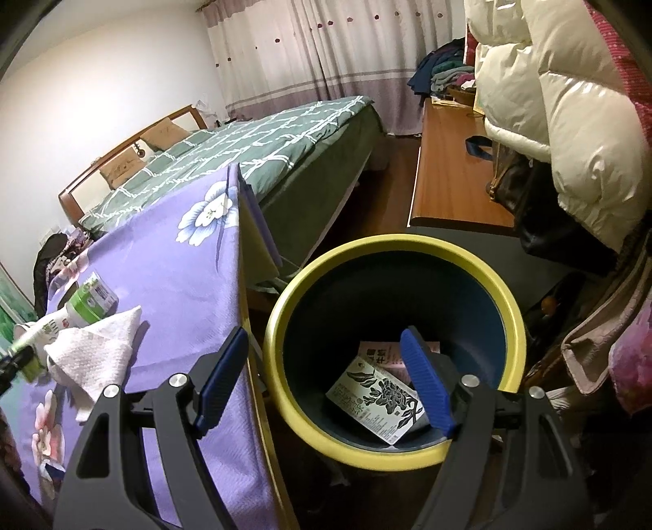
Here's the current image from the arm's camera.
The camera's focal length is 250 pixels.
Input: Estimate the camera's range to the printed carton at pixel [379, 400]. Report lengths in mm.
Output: About 281 mm.
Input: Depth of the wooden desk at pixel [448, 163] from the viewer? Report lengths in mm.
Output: About 640 mm.
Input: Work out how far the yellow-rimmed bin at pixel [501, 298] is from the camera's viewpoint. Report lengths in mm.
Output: About 191 mm.
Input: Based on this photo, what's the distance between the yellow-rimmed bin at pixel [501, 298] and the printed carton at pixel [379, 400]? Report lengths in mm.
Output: About 192 mm.
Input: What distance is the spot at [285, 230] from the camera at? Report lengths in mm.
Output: About 881 mm.
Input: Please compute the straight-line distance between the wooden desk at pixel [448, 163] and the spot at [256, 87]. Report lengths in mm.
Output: About 3006 mm.
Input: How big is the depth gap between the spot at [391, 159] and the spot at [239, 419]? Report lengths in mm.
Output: About 2000 mm.
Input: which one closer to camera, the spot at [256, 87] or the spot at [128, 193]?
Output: The spot at [128, 193].
